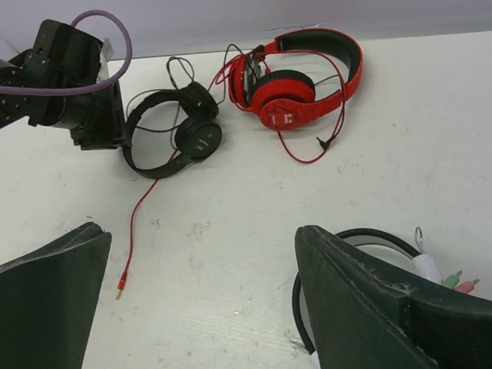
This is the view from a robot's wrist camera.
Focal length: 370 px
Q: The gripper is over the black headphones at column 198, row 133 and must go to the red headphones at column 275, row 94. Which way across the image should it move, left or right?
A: right
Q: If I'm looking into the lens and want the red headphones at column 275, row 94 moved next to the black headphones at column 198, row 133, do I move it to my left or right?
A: right
